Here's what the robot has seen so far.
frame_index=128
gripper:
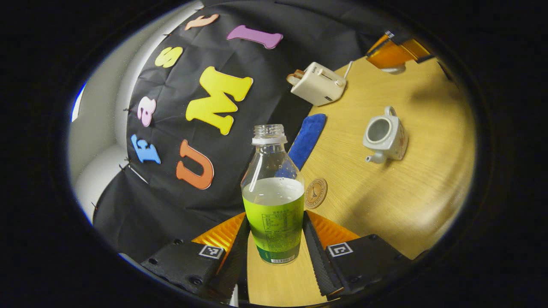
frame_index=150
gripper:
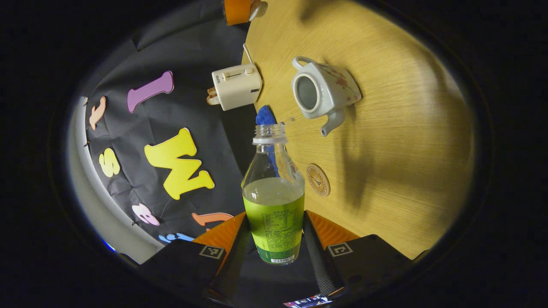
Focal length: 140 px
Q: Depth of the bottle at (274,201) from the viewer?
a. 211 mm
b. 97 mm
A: b
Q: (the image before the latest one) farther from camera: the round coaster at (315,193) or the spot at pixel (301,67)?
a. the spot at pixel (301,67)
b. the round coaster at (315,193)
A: a
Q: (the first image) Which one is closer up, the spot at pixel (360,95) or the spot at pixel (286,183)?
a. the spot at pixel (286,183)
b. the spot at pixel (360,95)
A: a
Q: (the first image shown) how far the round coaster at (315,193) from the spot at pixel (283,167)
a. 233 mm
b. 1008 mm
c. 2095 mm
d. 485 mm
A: a
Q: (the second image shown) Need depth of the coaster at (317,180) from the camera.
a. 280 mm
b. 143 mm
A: a
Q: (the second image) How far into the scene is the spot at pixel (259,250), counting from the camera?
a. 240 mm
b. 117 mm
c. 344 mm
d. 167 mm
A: b
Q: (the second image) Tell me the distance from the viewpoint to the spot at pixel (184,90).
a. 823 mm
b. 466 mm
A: b
